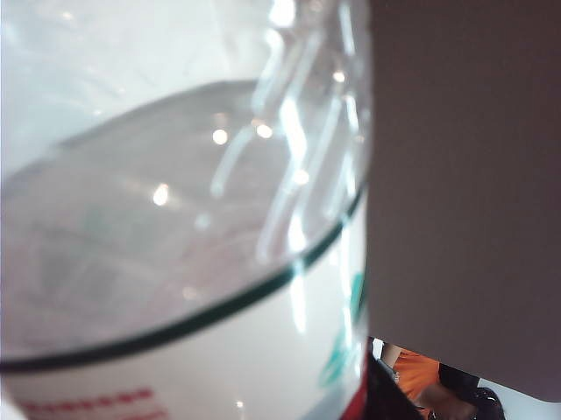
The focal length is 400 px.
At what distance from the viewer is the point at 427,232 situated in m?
0.44

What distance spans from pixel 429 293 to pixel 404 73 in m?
0.25

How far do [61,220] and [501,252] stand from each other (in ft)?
1.27

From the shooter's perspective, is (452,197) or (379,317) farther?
(379,317)

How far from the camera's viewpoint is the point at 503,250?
0.40 meters

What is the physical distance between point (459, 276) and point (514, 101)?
7.54 inches

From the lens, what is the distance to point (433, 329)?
482mm

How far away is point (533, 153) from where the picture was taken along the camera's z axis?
1.162 feet

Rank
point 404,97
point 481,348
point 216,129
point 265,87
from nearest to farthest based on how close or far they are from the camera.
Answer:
point 216,129
point 265,87
point 404,97
point 481,348

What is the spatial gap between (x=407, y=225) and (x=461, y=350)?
0.539ft

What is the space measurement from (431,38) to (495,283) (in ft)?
0.84

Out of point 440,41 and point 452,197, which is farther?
point 452,197

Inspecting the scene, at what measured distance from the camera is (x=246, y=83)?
0.34 m

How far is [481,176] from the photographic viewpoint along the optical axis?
38.6cm

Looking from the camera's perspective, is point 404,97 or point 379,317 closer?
point 404,97

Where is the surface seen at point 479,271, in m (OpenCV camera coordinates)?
(0.205, 0.066, 0.422)

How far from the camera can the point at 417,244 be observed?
17.81 inches

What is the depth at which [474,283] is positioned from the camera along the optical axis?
0.43 metres

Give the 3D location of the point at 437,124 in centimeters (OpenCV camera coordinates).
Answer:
(14.9, -8.2, 39.1)

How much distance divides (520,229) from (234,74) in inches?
11.89

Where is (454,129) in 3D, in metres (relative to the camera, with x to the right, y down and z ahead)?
(0.162, -0.076, 0.384)

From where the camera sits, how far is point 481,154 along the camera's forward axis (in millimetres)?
378

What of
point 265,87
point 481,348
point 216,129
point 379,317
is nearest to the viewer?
point 216,129
